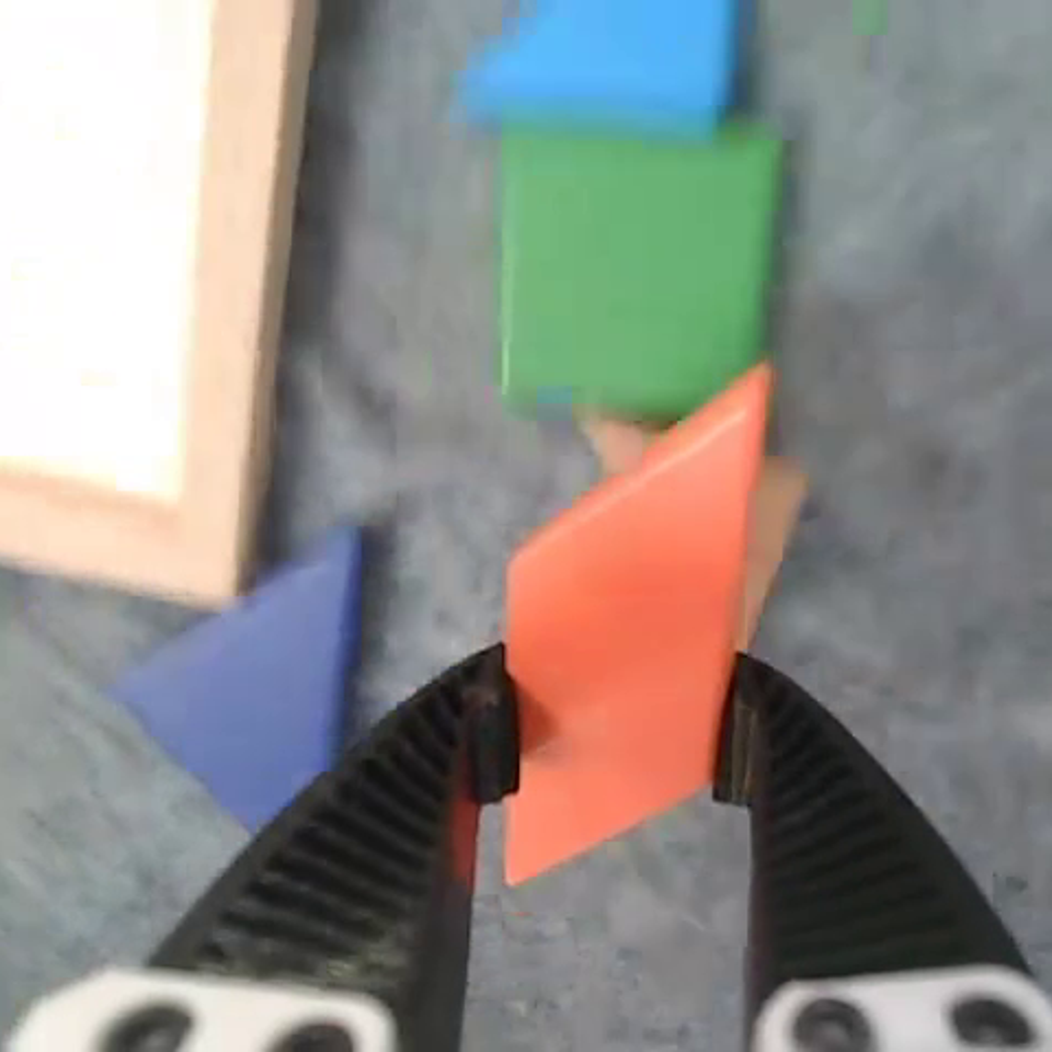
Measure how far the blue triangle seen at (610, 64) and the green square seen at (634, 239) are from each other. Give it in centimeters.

2.1 centimetres

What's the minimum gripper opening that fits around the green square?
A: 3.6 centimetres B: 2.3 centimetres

A

